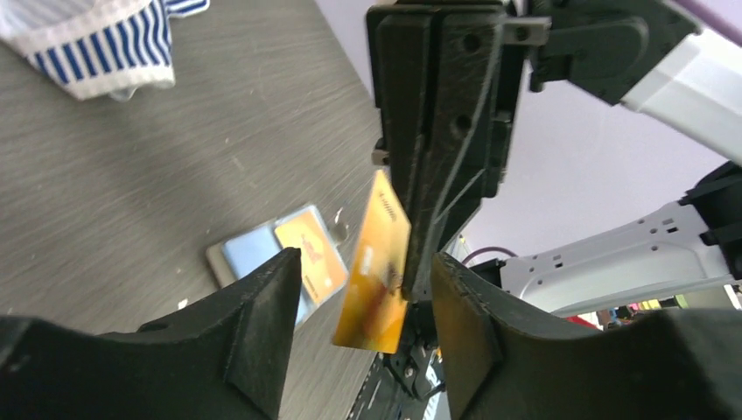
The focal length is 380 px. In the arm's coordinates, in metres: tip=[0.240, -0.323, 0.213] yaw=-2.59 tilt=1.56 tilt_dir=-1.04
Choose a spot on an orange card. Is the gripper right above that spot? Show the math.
Orange card: pixel (376, 272)
Going straight down, the gripper lands at: (364, 257)
Gap right in the picture: about -0.001 m
Gap up in the picture: about -0.010 m
Picture right, in the arm's axes = (cos(yaw), sin(yaw)) = (cos(-2.59), sin(-2.59)) = (-0.852, -0.524)
Picture up, in the arm's axes = (-sin(yaw), cos(yaw)) = (0.524, -0.852)
Move = gap right * picture right + gap up * picture up = -0.001 * (-0.852, -0.524) + (-0.010) * (0.524, -0.852) = (-0.004, 0.009) m
Target = tip + move = (0.240, -0.323) + (-0.004, 0.009) = (0.236, -0.314) m
Length of the move = sqrt((-0.004)^2 + 0.009^2) = 0.010 m
Lined up (within 0.02 m)? 0.010 < 0.02, so yes
